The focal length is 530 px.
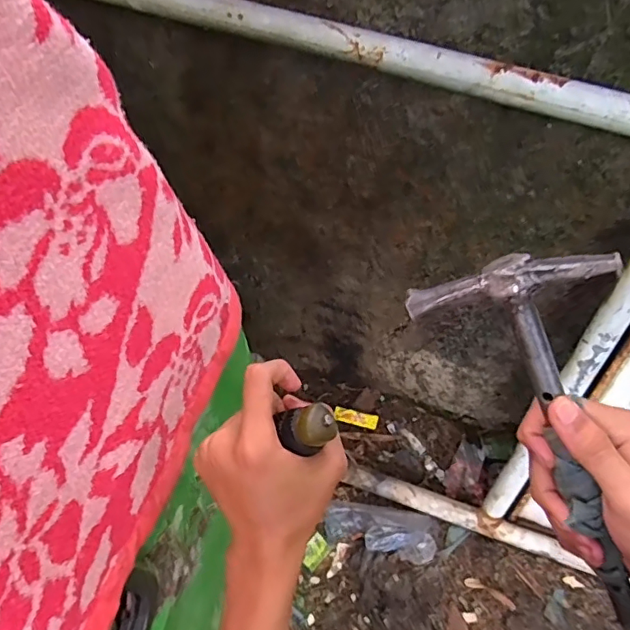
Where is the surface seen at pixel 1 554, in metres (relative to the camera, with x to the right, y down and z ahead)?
(-0.145, 0.111, 0.247)

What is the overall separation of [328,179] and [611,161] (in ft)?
1.69

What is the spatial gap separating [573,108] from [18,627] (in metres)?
0.88

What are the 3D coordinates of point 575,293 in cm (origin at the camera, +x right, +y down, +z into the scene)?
(53.1, -4.4, 109.1)

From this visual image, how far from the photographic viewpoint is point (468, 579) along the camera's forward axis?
52.01 inches

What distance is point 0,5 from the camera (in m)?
0.21

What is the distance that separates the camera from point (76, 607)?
310 millimetres

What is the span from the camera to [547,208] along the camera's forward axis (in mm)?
978

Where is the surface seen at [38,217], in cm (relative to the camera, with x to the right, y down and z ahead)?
(-12.6, -4.5, 24.3)

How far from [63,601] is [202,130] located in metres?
1.01

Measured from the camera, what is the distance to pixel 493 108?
2.888 ft

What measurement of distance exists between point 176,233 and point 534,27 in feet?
2.30

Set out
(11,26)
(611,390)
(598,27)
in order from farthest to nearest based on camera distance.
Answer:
(611,390)
(598,27)
(11,26)

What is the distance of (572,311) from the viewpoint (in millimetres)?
1115

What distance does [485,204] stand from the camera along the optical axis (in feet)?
3.34

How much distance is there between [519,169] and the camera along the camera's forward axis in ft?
3.10

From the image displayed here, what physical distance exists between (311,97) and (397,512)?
1011 mm

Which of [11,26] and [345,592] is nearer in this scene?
[11,26]

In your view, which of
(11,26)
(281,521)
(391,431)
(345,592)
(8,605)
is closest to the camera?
(11,26)

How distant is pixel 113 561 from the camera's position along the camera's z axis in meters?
0.34

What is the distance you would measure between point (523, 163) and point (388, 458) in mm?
848

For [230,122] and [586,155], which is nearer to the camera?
[586,155]

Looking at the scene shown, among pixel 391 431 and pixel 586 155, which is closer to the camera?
pixel 586 155
